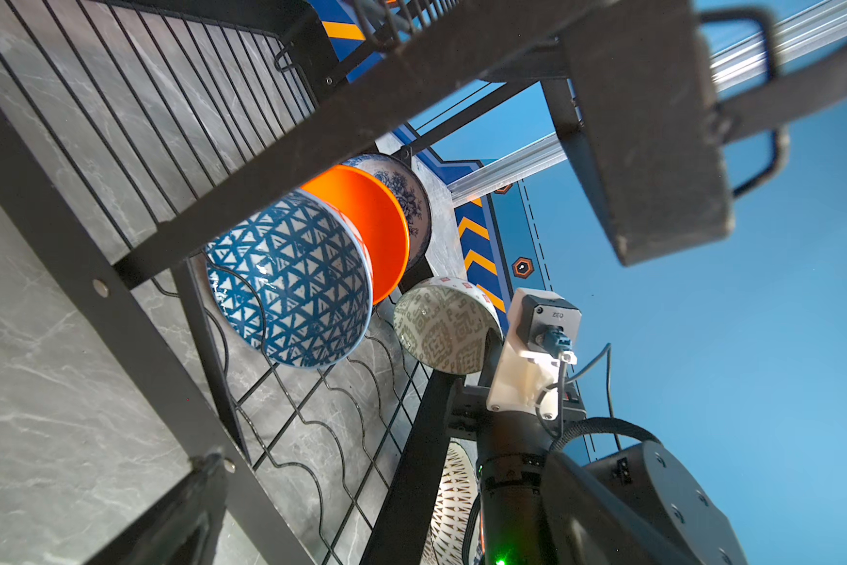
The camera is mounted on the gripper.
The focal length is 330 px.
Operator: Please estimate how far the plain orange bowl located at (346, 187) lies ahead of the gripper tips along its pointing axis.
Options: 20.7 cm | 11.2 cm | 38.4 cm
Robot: 20.7 cm
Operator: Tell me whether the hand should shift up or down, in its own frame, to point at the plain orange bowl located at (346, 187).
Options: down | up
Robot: up
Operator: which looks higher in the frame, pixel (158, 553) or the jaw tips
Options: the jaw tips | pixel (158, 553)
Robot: the jaw tips
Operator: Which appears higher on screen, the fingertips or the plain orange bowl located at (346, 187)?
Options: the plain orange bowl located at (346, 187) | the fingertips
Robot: the plain orange bowl located at (346, 187)
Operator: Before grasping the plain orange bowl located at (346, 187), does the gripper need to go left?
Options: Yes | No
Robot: Yes
